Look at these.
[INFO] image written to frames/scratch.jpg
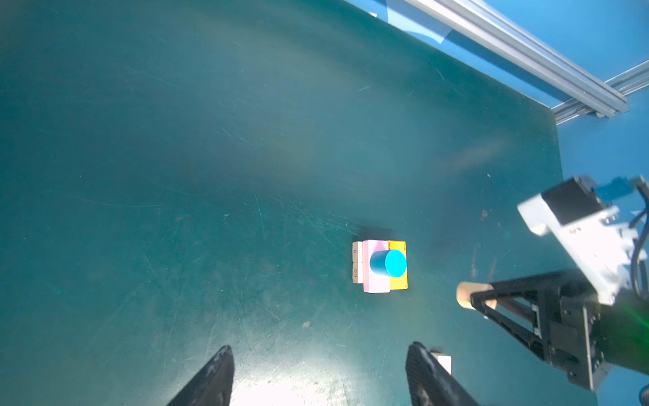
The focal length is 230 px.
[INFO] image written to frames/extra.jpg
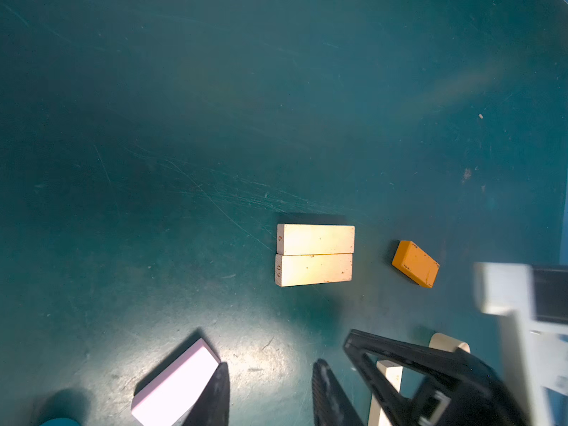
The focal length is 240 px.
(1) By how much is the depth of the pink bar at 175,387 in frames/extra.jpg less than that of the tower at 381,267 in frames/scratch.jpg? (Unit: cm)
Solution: 9 cm.
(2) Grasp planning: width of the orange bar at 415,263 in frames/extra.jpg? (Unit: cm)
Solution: 3 cm.
